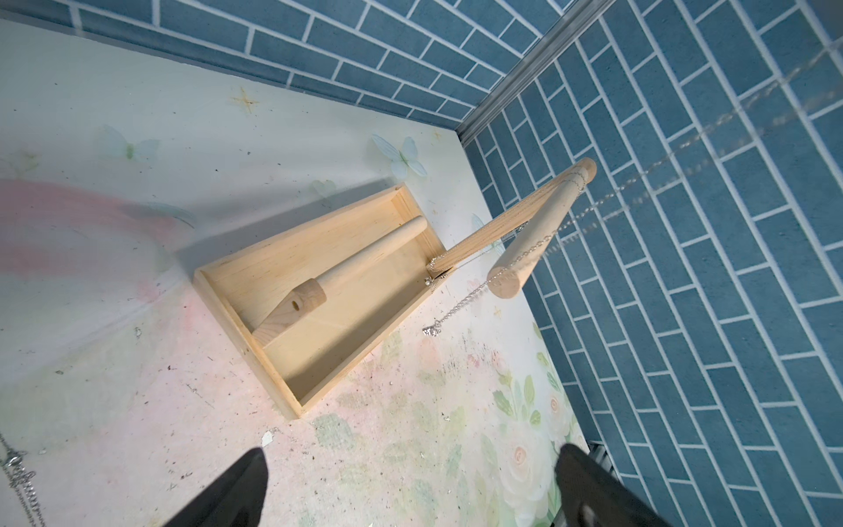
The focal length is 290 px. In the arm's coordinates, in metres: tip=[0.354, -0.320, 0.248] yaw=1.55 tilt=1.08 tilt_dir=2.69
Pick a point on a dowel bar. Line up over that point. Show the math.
Dowel bar: pixel (534, 237)
Spot straight below the gripper: (249, 445)
Offset right in the image ~ 0.079 m
Offset up in the image ~ 0.102 m
Image right, in the arm's axes = (cos(yaw), sin(yaw)) = (cos(1.55), sin(1.55)) = (0.021, 1.000)
Image up, in the arm's axes = (-sin(yaw), cos(yaw)) = (-1.000, 0.021)
Move = offset right * image right + offset up * image up = 0.079 * (0.021, 1.000) + 0.102 * (-1.000, 0.021) = (-0.100, 0.081) m
Target = tip + move = (0.354, -0.320) + (-0.100, 0.081) = (0.254, -0.239) m
Distance to move = sqrt((-0.100)**2 + 0.081**2) = 0.129 m
Lined up before moving (within 0.02 m)? 0.129 >= 0.02, so no
